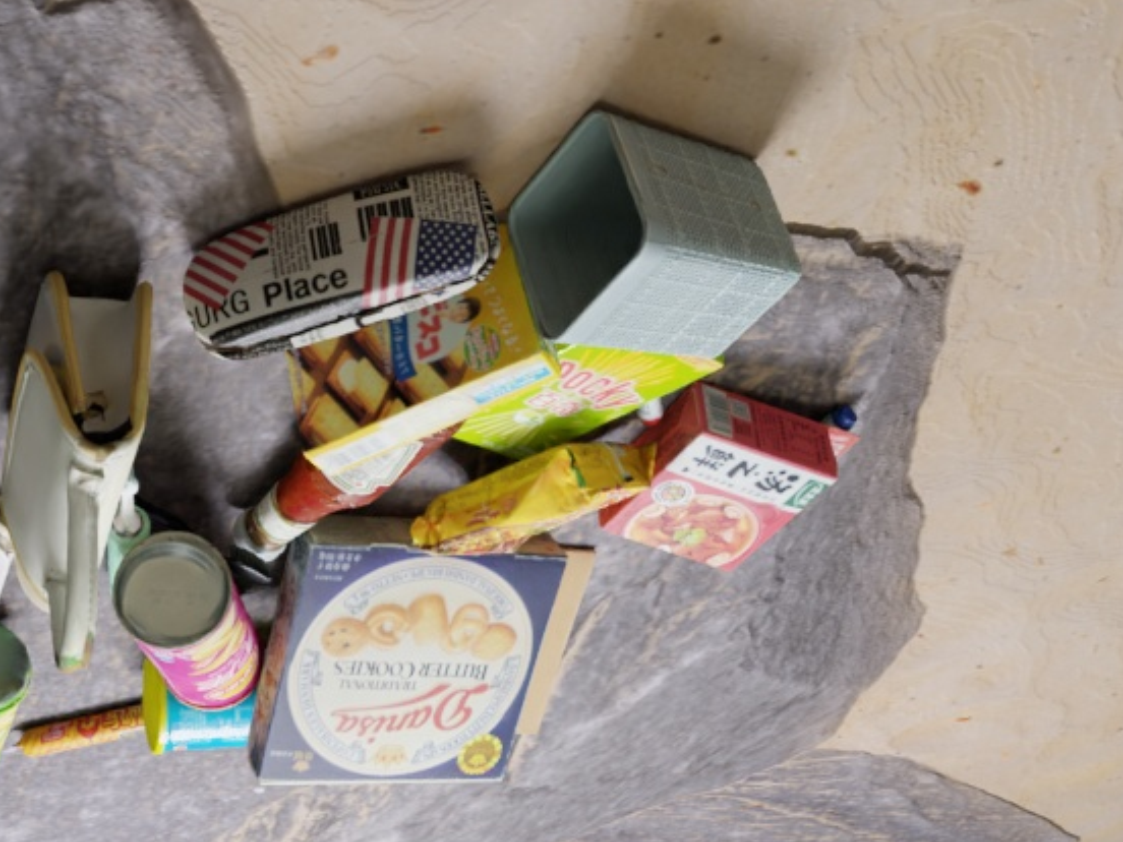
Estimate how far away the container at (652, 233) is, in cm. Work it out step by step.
Edge pixels: (507, 232), (788, 232)
True size across the line of sight ~ 14.1 cm
Apparent size = 788 - 507 = 281 px
Focal length ~ 1870 px
Depth = focal length * true size / apparent size = 1870 * 14.1 / 281 = 93.8 cm
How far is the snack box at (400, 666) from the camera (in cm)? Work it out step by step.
Edge pixels: (265, 646), (567, 646)
True size across the line of sight ~ 19.8 cm
Apparent size = 567 - 265 = 302 px
Depth = focal length * true size / apparent size = 1870 * 19.8 / 302 = 122.6 cm
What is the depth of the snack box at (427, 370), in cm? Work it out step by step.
Edge pixels: (300, 431), (528, 304)
True size across the line of sight ~ 13.7 cm
Apparent size = sqrt((528 - 300)**2 + (431 - 304)**2) = 261 px
Depth = focal length * true size / apparent size = 1870 * 13.7 / 261 = 98.2 cm
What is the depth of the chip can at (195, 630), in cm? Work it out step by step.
Edge pixels: (139, 543), (246, 695)
True size across the line of sight ~ 11.5 cm
Apparent size = sqrt((246 - 139)**2 + (695 - 543)**2) = 186 px
Depth = focal length * true size / apparent size = 1870 * 11.5 / 186 = 115.6 cm
